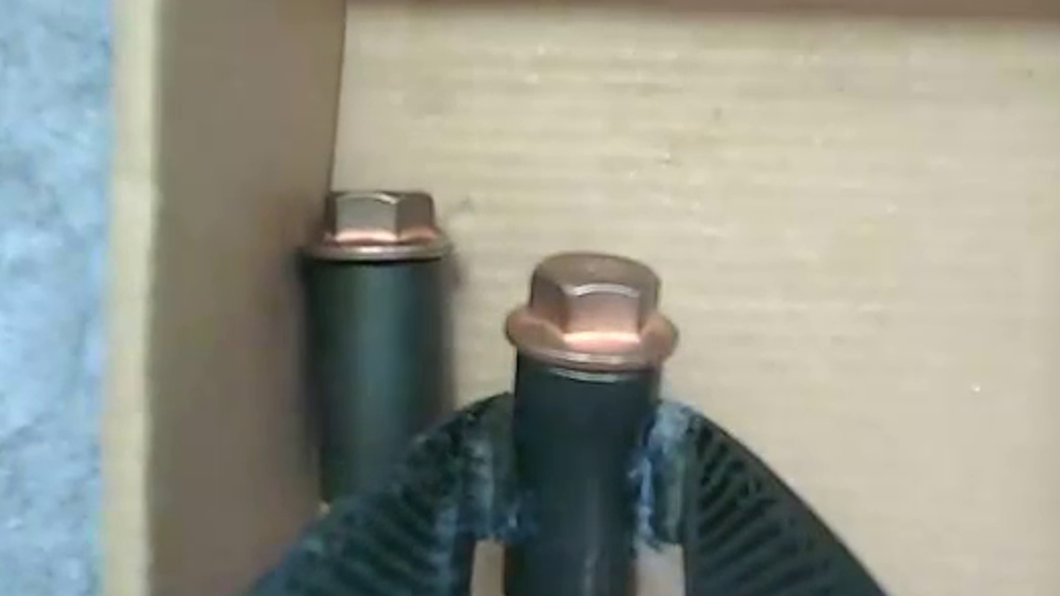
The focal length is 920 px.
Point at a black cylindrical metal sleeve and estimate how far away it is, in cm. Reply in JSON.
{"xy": [580, 424], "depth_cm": 11.1}
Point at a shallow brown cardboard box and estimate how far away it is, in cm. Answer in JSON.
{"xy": [916, 147], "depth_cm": 14.4}
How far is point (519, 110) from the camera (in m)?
0.143
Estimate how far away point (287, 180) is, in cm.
12.2
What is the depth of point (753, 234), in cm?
14.4
